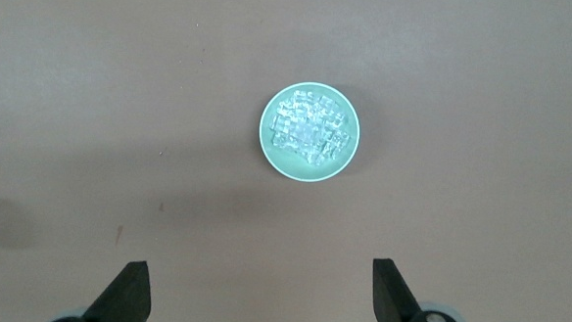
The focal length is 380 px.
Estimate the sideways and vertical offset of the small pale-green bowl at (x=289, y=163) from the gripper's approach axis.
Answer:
Move 19 mm right and 34 mm down.
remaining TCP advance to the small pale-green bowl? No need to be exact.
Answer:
Around 374 mm forward.
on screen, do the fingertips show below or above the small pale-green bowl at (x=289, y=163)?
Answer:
In the camera image, the fingertips are below the small pale-green bowl at (x=289, y=163).
